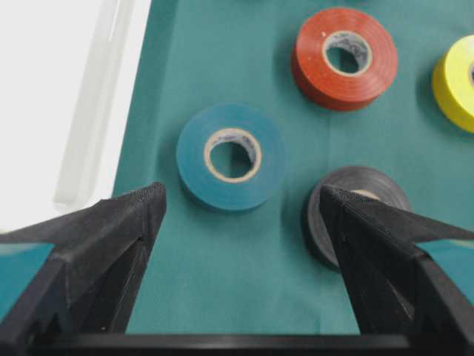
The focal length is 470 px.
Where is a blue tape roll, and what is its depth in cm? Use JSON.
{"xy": [221, 124], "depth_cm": 30.8}
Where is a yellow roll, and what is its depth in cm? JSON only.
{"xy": [453, 74], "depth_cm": 34.4}
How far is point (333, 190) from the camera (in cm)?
15.2
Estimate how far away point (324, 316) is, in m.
0.30
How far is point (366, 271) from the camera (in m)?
0.13
